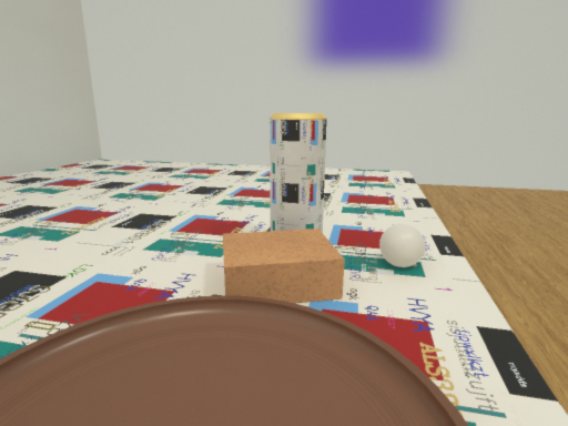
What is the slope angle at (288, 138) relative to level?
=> ~90°
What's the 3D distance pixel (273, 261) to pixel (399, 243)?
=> ~4.7 inches
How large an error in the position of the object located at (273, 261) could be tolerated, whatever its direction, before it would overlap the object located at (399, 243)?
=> ~2.1 inches
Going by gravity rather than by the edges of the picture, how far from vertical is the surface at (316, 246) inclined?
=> ~90°
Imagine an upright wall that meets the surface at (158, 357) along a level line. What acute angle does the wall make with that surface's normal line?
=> ~0°
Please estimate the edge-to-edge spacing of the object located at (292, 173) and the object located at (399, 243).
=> ~2.3 inches
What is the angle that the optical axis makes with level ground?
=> ~16°
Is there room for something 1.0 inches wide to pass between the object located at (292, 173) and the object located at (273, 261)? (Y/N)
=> N
